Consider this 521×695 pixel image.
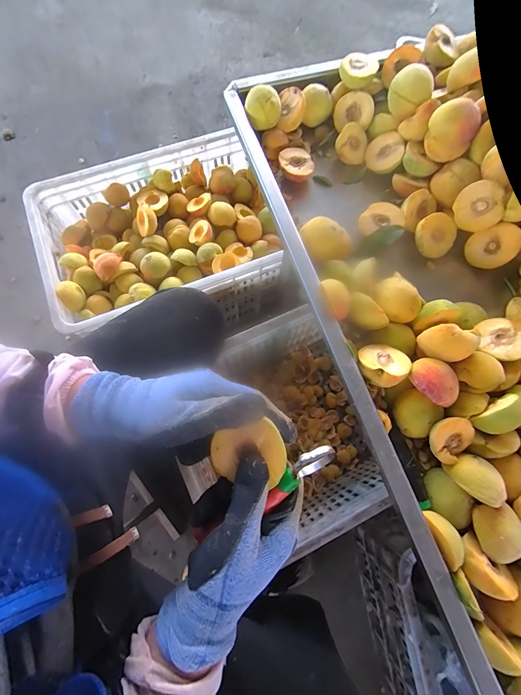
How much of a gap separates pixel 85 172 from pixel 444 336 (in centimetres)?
77.6

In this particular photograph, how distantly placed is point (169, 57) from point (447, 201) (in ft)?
4.429

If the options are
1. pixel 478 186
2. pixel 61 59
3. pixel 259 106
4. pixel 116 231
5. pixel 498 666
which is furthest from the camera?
pixel 61 59

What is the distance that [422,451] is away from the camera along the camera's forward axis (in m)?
0.375

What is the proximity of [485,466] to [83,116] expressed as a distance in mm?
1586

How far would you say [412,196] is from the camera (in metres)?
0.447

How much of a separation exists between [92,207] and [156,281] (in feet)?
0.952

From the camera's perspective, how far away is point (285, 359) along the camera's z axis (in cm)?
81.0

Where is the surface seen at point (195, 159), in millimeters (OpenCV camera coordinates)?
(-156, -452, 722)

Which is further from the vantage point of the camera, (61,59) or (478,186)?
(61,59)

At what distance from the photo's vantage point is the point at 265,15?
126.5cm

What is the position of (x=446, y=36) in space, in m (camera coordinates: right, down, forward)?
(0.312, -0.522, 0.504)

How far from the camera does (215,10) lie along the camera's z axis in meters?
1.300

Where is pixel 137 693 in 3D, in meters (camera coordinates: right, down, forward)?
(-0.084, 0.235, 0.204)

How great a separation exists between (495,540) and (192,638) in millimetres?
316

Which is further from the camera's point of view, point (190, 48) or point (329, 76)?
point (190, 48)

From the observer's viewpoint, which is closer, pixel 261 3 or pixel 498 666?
pixel 498 666

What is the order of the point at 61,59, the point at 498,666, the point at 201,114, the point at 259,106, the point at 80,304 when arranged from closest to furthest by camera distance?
the point at 498,666 < the point at 259,106 < the point at 80,304 < the point at 201,114 < the point at 61,59

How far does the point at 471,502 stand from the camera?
33.4cm

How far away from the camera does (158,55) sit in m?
1.213

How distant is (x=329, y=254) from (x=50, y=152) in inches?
46.98

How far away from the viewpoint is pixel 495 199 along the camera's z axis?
0.413 metres

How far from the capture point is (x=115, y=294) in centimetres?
64.3
